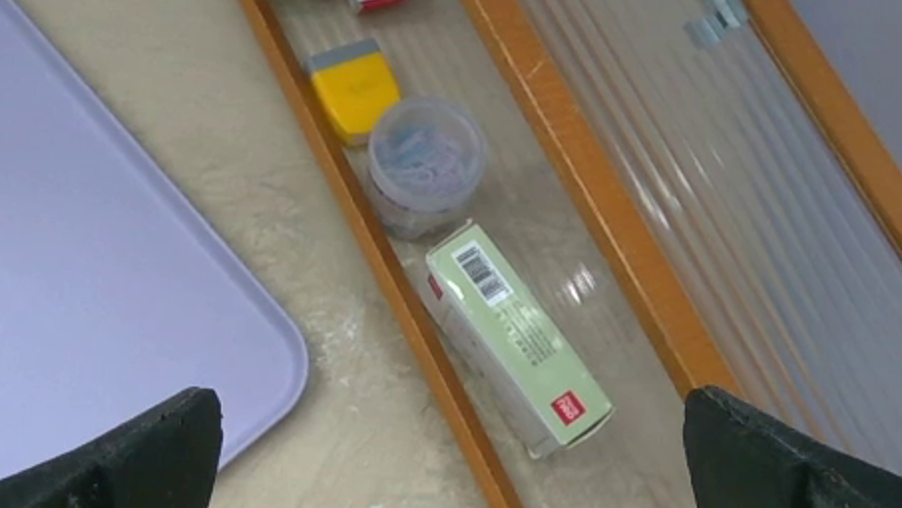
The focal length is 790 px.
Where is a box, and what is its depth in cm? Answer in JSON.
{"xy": [476, 297], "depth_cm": 37.1}
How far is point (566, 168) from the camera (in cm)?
28.6
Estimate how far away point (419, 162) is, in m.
0.40
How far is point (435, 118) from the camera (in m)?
0.40
